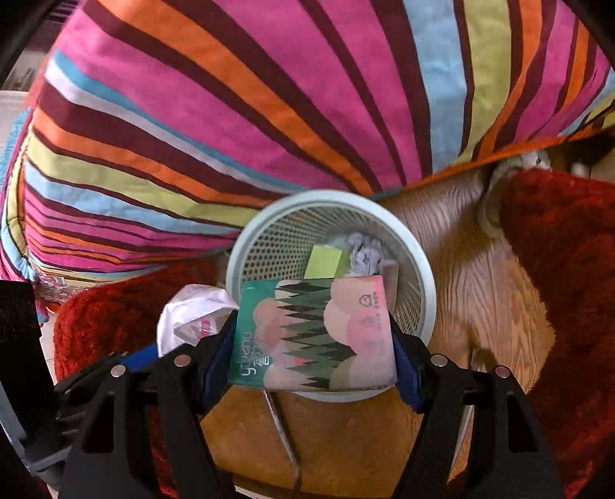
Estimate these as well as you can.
How far would I have to move to get from the surface at (442, 152) to the surface at (132, 113) in a straight line?
About 25.7 cm.
What is the depth value of the surface at (125, 156)?
About 11.1 cm.
From where this photo was taken, how far away is the surface at (132, 113)?
About 8.3 cm.
i need the depth for the surface at (329, 428)
About 51.7 cm.
How far are the surface at (226, 185) and the surface at (125, 156) from each other?
About 9.2 cm.
i need the depth for the surface at (379, 122)
About 14.2 cm.
